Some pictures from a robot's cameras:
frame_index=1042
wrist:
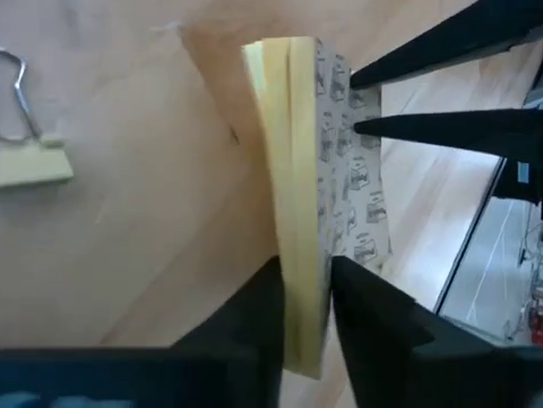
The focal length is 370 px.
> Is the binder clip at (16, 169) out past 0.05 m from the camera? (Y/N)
Y
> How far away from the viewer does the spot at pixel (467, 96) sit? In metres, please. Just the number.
0.254
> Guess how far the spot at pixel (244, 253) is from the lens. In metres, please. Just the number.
0.117
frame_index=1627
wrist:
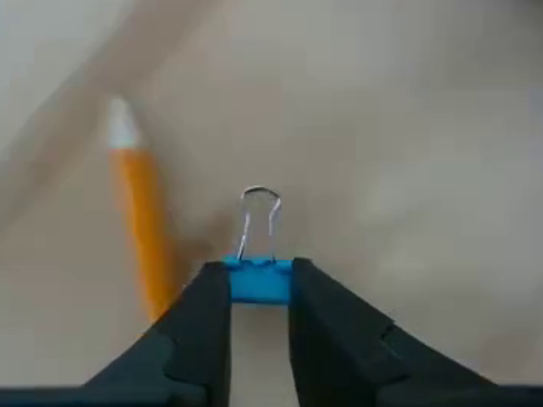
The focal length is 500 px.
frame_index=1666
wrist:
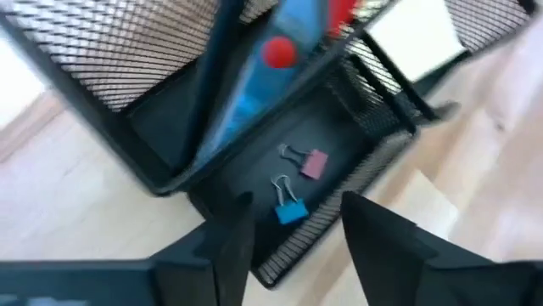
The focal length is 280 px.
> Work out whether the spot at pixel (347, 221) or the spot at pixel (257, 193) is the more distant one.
spot at pixel (257, 193)
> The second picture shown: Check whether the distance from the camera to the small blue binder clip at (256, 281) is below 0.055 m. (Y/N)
N
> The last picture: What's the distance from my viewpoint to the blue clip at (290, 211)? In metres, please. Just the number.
0.151
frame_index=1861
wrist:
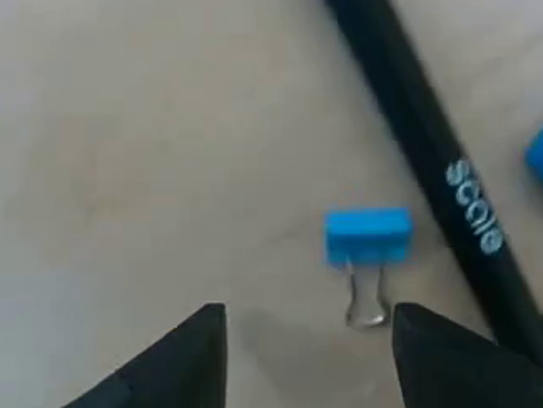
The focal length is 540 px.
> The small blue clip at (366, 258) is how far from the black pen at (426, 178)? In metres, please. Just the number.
0.020
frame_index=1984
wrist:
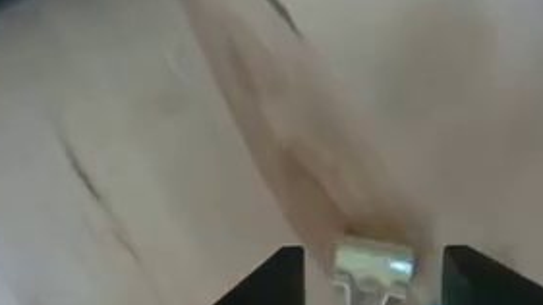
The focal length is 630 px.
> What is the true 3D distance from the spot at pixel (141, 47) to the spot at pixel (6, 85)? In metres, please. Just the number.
0.032
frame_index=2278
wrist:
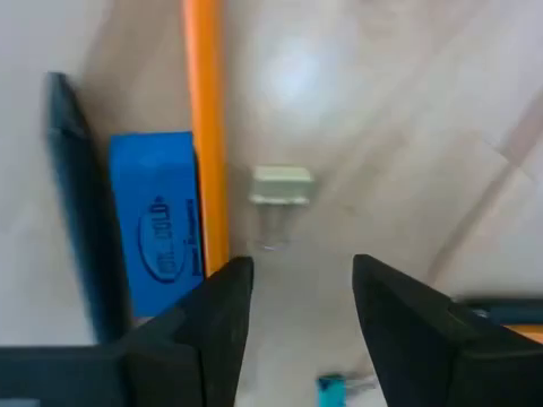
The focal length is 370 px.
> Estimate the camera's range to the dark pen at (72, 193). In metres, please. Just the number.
0.085
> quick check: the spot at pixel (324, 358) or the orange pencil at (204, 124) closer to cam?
orange pencil at (204, 124)
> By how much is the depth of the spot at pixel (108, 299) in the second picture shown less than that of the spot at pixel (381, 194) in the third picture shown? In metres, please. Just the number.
0.052
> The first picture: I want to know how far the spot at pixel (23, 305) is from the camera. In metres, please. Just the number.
0.074
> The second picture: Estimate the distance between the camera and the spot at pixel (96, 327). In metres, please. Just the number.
0.122
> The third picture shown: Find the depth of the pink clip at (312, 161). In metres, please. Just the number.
0.158
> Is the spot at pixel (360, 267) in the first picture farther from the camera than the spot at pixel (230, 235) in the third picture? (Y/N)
Y
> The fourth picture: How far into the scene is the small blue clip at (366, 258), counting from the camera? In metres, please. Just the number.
0.108
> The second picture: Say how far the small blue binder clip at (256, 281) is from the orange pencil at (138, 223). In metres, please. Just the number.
0.030
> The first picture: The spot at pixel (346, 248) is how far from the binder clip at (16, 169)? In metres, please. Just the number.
0.099
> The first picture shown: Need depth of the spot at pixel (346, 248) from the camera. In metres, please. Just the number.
0.129
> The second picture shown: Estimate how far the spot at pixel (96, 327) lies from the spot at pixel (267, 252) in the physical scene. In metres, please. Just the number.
0.047
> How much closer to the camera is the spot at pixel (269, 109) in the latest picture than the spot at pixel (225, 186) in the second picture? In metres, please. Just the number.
0.029
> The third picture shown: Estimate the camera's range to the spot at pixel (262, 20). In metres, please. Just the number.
0.171
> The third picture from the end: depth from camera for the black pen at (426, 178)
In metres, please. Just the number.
0.102
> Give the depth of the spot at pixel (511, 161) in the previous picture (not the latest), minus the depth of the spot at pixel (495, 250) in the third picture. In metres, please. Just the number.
-0.067
